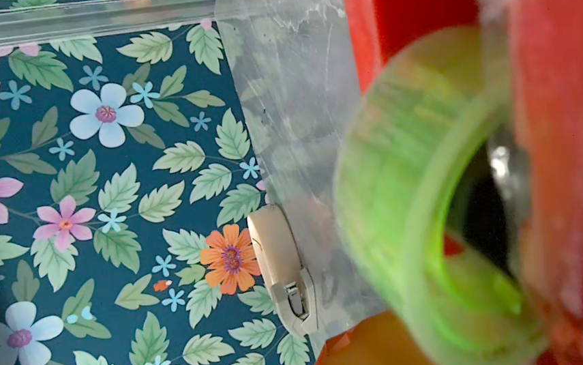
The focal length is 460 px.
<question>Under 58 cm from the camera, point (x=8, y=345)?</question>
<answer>No</answer>
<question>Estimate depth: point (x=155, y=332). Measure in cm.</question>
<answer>The camera is 83.8 cm from point (x=155, y=332).</answer>
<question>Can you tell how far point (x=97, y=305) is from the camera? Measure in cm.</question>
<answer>Somewhere near 82.5 cm.</answer>
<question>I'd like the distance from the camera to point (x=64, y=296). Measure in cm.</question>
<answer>About 81.7 cm from the camera.</answer>
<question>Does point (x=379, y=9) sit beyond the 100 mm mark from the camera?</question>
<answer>No</answer>
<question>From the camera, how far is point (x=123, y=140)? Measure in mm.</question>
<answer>It's roughly 828 mm from the lens.</answer>
